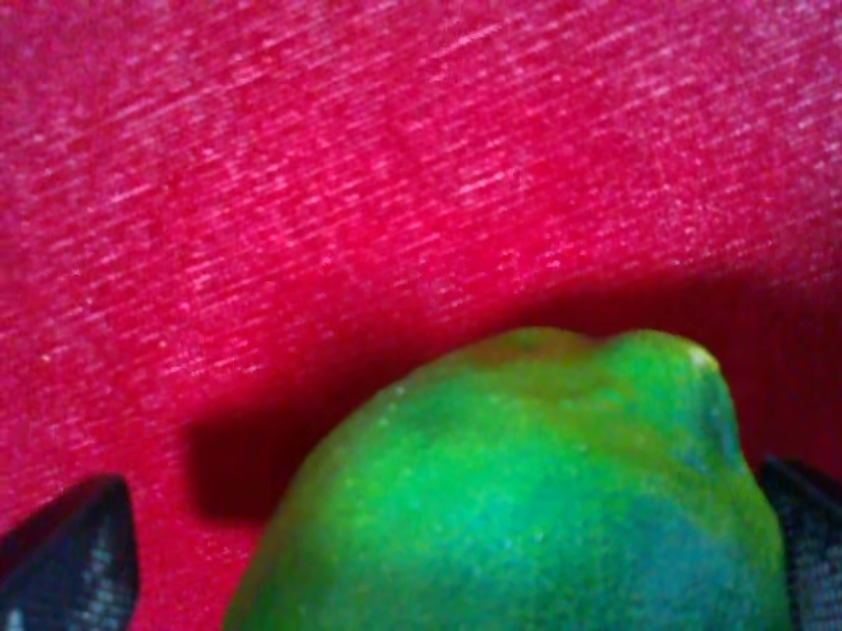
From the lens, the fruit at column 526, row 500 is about 0.075 m away.
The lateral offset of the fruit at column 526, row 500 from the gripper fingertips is 0.005 m right.
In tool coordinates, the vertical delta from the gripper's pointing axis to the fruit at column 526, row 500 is 0.030 m up.
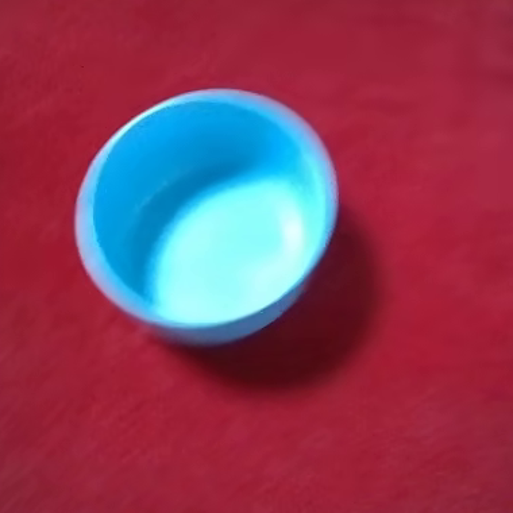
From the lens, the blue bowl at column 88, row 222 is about 0.372 m away.
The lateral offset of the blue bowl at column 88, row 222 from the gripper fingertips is 0.081 m left.
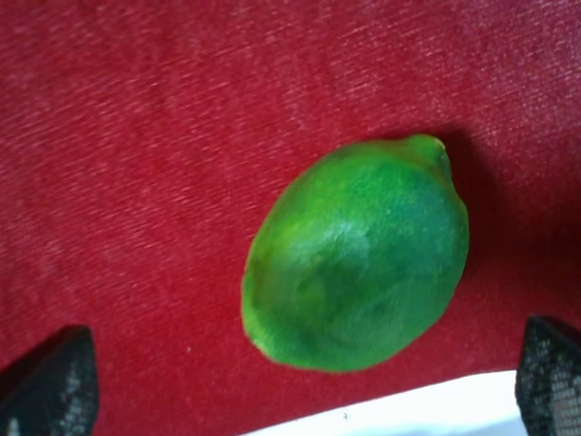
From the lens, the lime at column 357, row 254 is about 0.151 m away.
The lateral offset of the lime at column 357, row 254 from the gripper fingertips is 0.014 m right.
